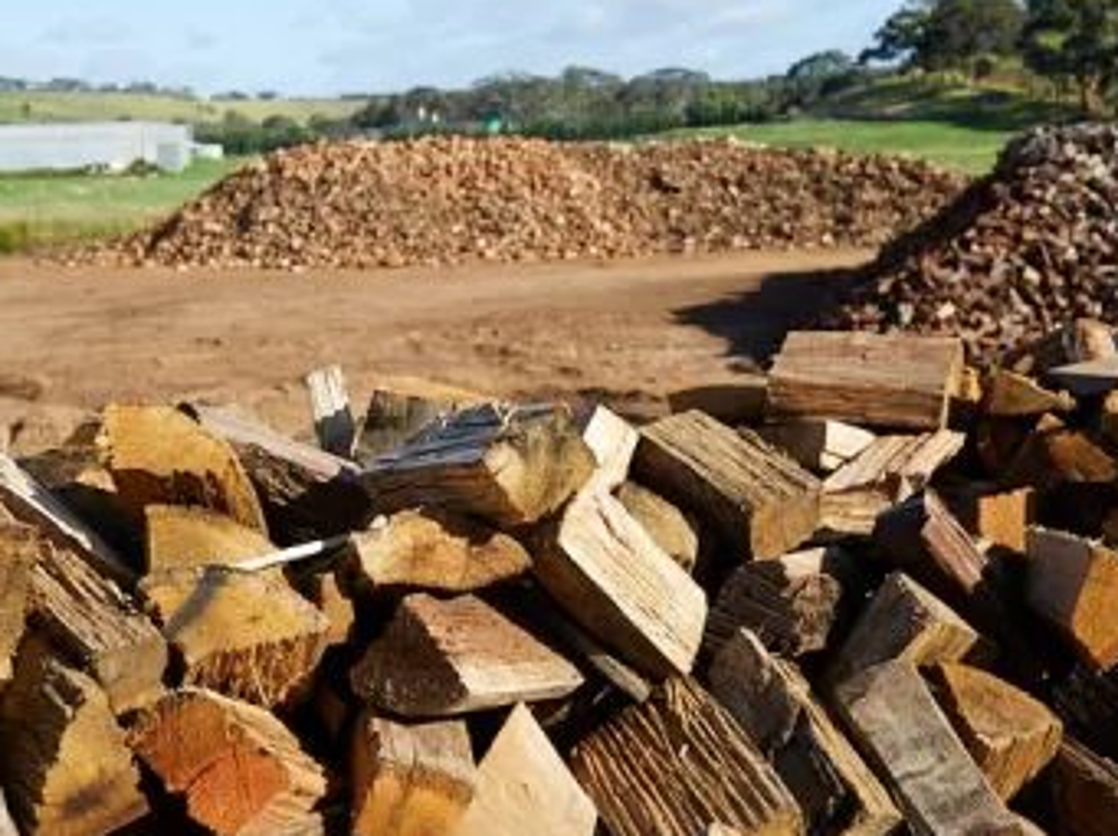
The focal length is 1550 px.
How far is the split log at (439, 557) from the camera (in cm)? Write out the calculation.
Edge pixels: (347, 549), (530, 557)
Actual size ≈ 33.4 cm
Size in pixels = √((530 - 347)² + (557 - 549)²) = 183 px
Depth = focal length · actual size / size in pixels = 1550 · 33.4 / 183 = 282.9 cm
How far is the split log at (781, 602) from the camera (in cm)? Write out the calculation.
Edge pixels: (711, 601), (855, 600)
Actual size ≈ 28.5 cm
Size in pixels = √((855 - 711)² + (601 - 600)²) = 144 px
Depth = focal length · actual size / size in pixels = 1550 · 28.5 / 144 = 306.8 cm
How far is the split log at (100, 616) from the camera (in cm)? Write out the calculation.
Edge pixels: (39, 556), (164, 692)
Actual size ≈ 30.6 cm
Size in pixels = √((164 - 39)² + (692 - 556)²) = 185 px
Depth = focal length · actual size / size in pixels = 1550 · 30.6 / 185 = 256.4 cm
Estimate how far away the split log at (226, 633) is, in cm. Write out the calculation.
Edge pixels: (164, 637), (332, 637)
Actual size ≈ 28.8 cm
Size in pixels = 332 - 164 = 168 px
Depth = focal length · actual size / size in pixels = 1550 · 28.8 / 168 = 265.7 cm
